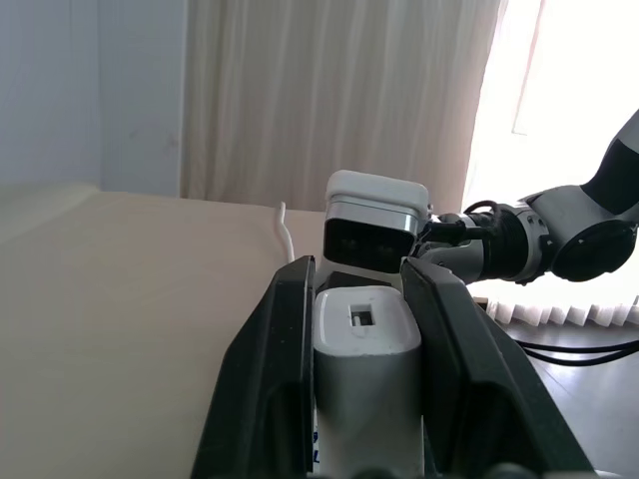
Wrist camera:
Estimate depth: the surface at (x=351, y=266).
=> Approximately 18.3 centimeters.
The white charger at (x=365, y=344) to the surface at (x=331, y=216), how far?
=> About 9.7 centimeters.
Tell me the distance from the camera to the surface at (x=350, y=309).
=> Somewhere near 8.5 centimeters.
Give an estimate of the distance between the surface at (x=338, y=31) and the surface at (x=426, y=312).
=> Around 139.7 centimeters, point to point.
Report the depth value at the surface at (x=338, y=31).
=> The surface at (x=338, y=31) sits about 128.1 centimeters away.
Could you estimate how far the white charger at (x=365, y=344) is from the camera?
=> Approximately 7.4 centimeters.
